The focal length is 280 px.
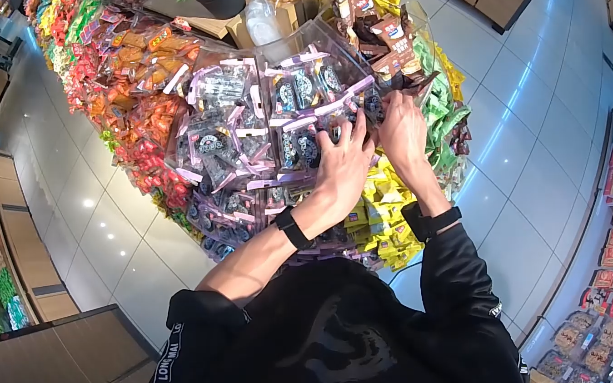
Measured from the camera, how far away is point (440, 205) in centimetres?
39.2

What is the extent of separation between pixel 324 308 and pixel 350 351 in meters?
0.097

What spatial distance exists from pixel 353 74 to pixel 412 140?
8.21 inches

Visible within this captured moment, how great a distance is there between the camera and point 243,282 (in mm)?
358

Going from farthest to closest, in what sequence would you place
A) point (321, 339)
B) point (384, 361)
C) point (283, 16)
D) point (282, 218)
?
point (283, 16)
point (282, 218)
point (321, 339)
point (384, 361)

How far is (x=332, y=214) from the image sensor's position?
38.7 cm

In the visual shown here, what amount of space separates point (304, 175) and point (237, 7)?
0.352 meters

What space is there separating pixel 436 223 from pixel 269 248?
0.256 meters

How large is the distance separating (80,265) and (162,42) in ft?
8.158

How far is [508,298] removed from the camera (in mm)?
1395

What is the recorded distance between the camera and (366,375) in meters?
0.242

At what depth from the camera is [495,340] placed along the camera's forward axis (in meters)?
0.256

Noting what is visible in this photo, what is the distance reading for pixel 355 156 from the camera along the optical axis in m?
0.422

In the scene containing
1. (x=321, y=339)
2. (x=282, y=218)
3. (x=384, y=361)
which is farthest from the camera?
(x=282, y=218)

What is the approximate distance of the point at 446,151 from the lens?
691 millimetres

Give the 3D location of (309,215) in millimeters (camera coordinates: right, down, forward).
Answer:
(4, 33, 382)

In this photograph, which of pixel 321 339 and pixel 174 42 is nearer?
pixel 321 339

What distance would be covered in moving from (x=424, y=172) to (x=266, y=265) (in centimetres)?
27.5

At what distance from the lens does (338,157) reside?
1.360 ft

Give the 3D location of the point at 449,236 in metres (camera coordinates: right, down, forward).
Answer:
(0.222, 0.065, 0.385)

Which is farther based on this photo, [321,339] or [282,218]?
[282,218]

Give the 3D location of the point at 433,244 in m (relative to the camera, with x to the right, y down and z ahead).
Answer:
(0.203, 0.082, 0.405)

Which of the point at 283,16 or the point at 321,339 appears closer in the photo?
the point at 321,339
